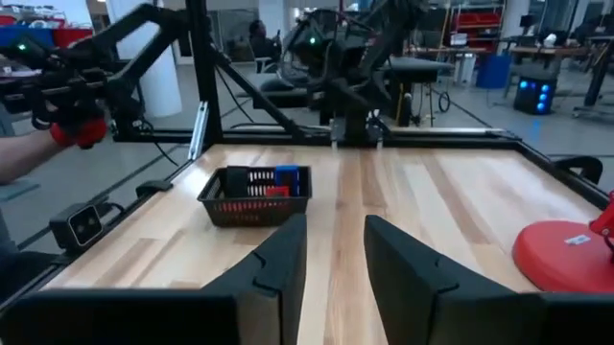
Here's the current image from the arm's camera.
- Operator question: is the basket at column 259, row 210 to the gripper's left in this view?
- yes
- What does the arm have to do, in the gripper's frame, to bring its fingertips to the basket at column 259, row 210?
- 3.0 inches to the left, 5.6 inches down, 11.4 inches forward
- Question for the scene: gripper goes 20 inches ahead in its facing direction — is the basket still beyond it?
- no
